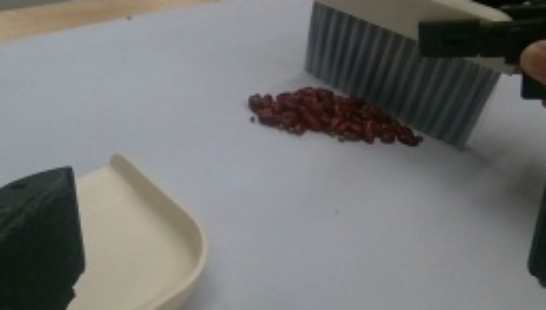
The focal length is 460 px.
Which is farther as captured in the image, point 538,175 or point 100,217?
point 538,175

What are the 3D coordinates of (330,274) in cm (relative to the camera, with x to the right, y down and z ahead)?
(3.0, 6.3, 24.0)

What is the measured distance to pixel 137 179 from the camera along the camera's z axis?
9.96 inches

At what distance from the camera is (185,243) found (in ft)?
0.76

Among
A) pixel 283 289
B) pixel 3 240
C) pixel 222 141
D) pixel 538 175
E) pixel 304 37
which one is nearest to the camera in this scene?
pixel 3 240

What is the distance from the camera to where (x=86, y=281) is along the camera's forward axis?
0.21 metres

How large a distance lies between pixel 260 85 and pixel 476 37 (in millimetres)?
162

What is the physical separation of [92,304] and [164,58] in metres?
0.24

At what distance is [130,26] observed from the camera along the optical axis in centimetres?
42.7

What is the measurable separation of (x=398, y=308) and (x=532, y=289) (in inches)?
3.35

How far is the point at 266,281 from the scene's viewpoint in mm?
230

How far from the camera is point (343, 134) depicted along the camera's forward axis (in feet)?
1.11

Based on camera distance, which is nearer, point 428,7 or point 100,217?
point 100,217

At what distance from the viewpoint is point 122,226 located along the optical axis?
23.7cm

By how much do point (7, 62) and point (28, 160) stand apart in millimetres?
119

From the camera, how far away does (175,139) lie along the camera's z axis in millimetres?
307

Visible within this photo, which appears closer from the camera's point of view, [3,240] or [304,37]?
[3,240]

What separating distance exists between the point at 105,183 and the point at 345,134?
0.17 metres

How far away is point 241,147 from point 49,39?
0.665 ft

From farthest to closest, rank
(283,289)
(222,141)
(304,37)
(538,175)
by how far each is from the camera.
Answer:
1. (304,37)
2. (538,175)
3. (222,141)
4. (283,289)

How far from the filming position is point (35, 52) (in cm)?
36.3

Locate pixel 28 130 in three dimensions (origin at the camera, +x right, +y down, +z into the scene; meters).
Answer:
(-0.155, -0.015, 0.287)

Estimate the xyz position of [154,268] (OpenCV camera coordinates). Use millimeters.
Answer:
(-58, 56, 221)
